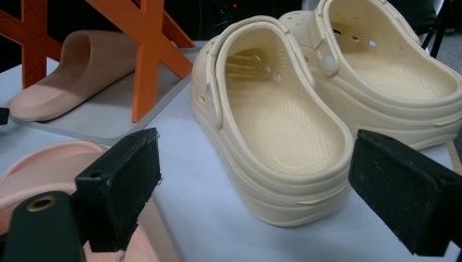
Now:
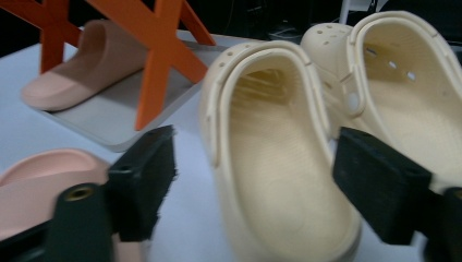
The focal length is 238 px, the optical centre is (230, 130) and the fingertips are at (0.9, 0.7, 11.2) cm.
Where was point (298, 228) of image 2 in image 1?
[301, 163]
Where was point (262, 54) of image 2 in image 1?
[245, 28]
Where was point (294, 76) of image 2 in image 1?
[276, 47]
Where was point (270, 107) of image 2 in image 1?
[257, 85]
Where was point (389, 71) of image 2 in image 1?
[354, 45]
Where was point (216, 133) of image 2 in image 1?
[217, 97]
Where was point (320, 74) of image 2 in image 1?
[298, 43]
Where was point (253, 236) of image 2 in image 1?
[265, 166]
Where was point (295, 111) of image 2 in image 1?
[280, 81]
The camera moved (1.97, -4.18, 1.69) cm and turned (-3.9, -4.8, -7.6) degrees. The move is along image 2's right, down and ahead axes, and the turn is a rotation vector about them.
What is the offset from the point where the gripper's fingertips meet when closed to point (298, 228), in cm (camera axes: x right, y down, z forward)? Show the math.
In image 1: (301, 163)
Lens distortion: small
Corrected for the turn = (301, 163) rotated by (3.9, 4.8, 7.6) degrees = (318, 158)
Shift in y = 158 - 228 = -70 px
Pixels from centre = 158 - 130 = 28 px
Depth = (focal length * move down - pixels from centre * move ahead) / shift = (238 * (-4.18) - 28 * 1.69) / (-70) = (-994.84 - 47.32) / (-70) = -1042.16 / (-70) = 14.9 cm
Right of the camera = (x - centre x) * depth / focal length = (298 - 230) * 14.9 / 238 = 4.3 cm
Down from the camera = (y - centre y) * depth / focal length = (228 - 130) * 14.9 / 238 = 6.1 cm
From the fingertips = (right, down, depth) - fingertips = (4.3, 6.1, 14.9) - (0.9, 0.7, 11.2) = (3.4, 5.4, 3.7) cm
Is that point where the fingertips would close? no
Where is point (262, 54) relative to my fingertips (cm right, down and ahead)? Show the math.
In image 1: (245, 28)
Lens distortion: small
Corrected for the turn = (245, 28) rotated by (3.9, 4.8, 7.6) degrees = (281, 11)
Shift in y = 11 - 54 = -43 px
Pixels from centre = 11 - 130 = -119 px
Depth = (focal length * move down - pixels from centre * move ahead) / shift = (238 * (-4.18) - (-119) * 1.69) / (-43) = (-994.84 - (-201.11)) / (-43) = -793.73 / (-43) = 18.5 cm
Right of the camera = (x - centre x) * depth / focal length = (262 - 230) * 18.5 / 238 = 2.5 cm
Down from the camera = (y - centre y) * depth / focal length = (54 - 130) * 18.5 / 238 = -5.9 cm
From the fingertips = (right, down, depth) - fingertips = (2.5, -5.9, 18.5) - (0.9, 0.7, 11.2) = (1.6, -6.6, 7.3) cm
Is that point where the fingertips would close? no
